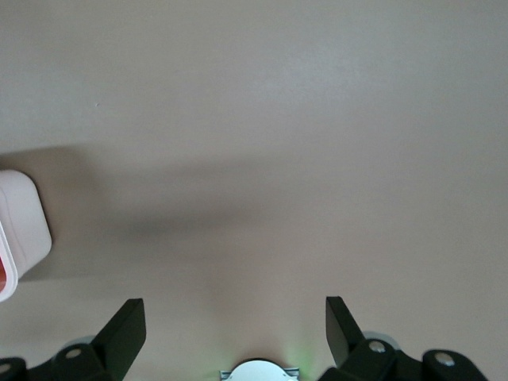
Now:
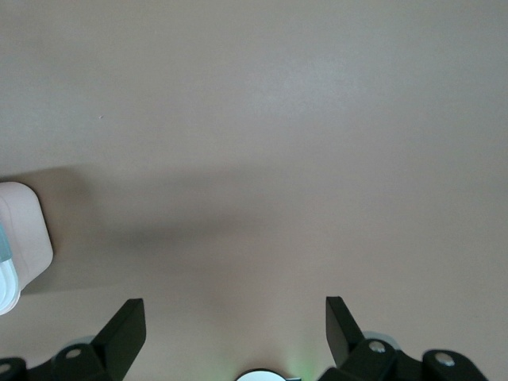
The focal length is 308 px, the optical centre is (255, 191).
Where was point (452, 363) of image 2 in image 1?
on the gripper
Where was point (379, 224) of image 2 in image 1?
[380, 215]
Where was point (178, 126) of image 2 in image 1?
[176, 114]
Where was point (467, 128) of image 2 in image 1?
[474, 117]
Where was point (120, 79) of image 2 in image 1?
[116, 66]
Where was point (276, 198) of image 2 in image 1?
[275, 188]
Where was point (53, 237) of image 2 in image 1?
[52, 226]
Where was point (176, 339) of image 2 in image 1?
[175, 328]
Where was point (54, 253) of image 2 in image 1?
[52, 240]
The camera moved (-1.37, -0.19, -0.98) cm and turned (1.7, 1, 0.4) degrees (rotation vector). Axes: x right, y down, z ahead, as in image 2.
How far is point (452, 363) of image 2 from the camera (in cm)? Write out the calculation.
In image 1: it moves with the camera, so can't triangulate
Estimated depth ≈ 9.2 cm
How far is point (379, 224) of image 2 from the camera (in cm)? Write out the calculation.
In image 1: (380, 215)
Lens distortion: small
Without the rotation = (380, 215) rotated by (-1.7, -1, -0.4) degrees = (374, 223)
Shift in x = 374 - 379 = -5 px, too small to triangulate
Estimated depth ≈ 62.6 cm
